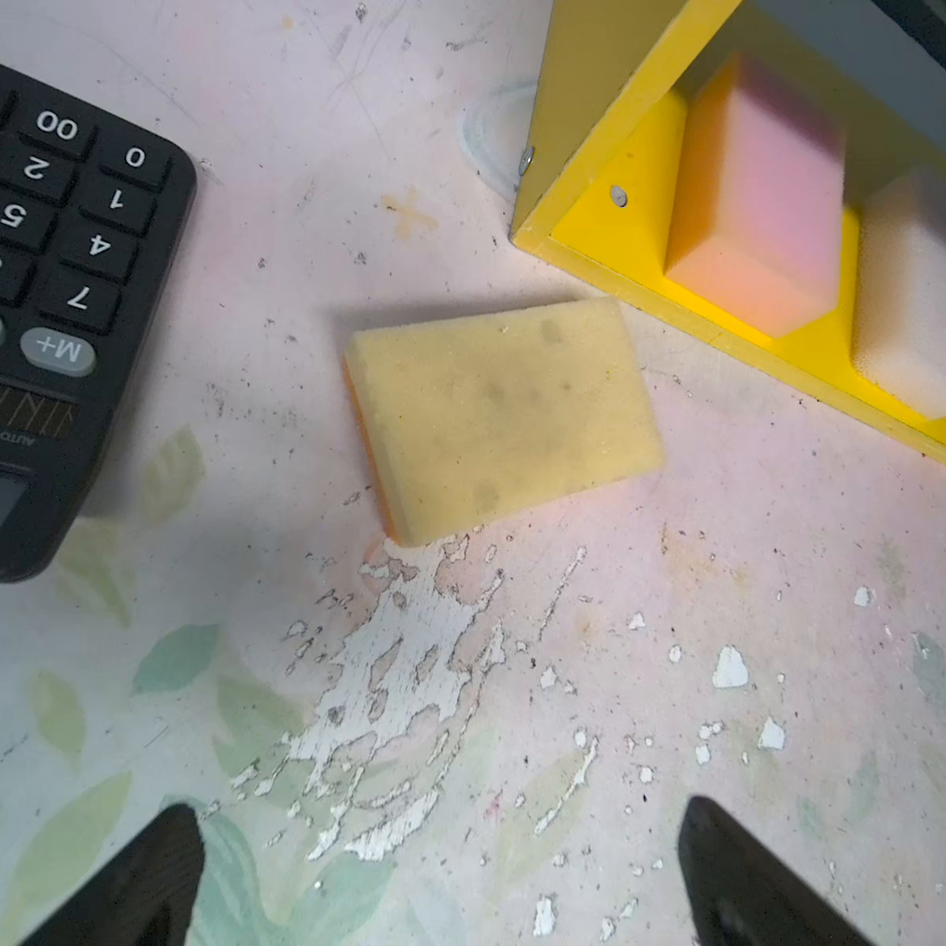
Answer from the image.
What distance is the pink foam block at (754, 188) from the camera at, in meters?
0.226m
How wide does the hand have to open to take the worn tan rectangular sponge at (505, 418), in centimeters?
6.8cm
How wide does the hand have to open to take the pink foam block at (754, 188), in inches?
3.0in
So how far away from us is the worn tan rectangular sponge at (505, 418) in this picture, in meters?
0.193m
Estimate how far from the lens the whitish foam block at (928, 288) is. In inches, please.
10.5in
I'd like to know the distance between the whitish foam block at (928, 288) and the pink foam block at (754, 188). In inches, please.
4.8in
